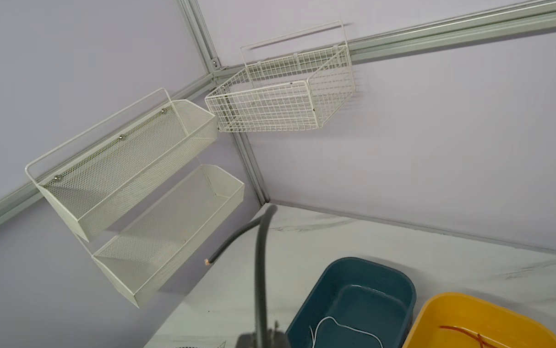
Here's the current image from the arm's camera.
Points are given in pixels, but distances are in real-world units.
The Euclidean distance from the point at (441, 69) to the point at (184, 181) measures 58.1 centimeters.
Comparing how far the point at (184, 181) and the point at (75, 106) are from the camera, the farther is the point at (184, 181).
Between the point at (351, 156) and the point at (21, 203), the lens is nearest to the point at (21, 203).
The camera is separated from the point at (441, 69) by 53.1 centimeters.
Along the camera's viewing axis, the point at (378, 311) is 57.5 centimeters out.
The actual distance between the point at (351, 156) and the point at (75, 106) is close to 59.4 centimeters.
The distance of the point at (488, 115) from the point at (21, 203) is about 80.3 centimeters.
Relative to the camera, the point at (488, 115) sits at a depth of 53.2 centimeters.
